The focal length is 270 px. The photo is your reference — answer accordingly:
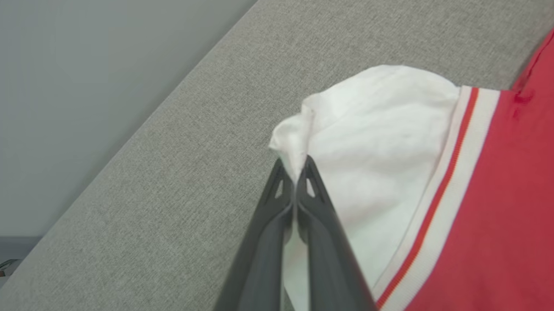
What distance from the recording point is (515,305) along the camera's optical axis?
11.4 cm

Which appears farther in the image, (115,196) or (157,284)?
(115,196)

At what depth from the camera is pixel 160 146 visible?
19.6 centimetres

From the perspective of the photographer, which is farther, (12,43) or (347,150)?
(12,43)

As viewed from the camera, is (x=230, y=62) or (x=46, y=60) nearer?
(x=230, y=62)

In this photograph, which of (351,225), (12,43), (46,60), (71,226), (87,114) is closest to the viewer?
(351,225)

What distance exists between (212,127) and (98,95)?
0.322m

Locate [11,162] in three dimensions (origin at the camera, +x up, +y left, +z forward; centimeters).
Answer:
(-1.1, 39.4, 39.0)

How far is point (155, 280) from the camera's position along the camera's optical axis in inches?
6.39

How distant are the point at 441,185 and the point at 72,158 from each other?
0.533 meters

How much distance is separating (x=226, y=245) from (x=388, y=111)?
0.401 ft

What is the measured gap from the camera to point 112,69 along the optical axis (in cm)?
39.0

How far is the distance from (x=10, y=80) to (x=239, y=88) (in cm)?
32.3

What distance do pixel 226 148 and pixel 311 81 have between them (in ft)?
0.239

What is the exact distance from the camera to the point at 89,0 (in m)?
0.309

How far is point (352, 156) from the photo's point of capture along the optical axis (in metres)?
0.146

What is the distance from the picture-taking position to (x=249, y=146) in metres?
0.174

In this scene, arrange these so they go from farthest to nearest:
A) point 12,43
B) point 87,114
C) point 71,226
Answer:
point 87,114 → point 12,43 → point 71,226

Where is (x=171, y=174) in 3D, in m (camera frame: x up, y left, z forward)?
(-0.013, 0.072, 0.184)

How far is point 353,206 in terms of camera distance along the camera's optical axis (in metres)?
0.143

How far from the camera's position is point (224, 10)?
0.427 meters

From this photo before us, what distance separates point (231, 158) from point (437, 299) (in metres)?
0.135

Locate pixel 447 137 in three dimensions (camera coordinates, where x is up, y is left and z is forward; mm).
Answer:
(10, -95, 146)
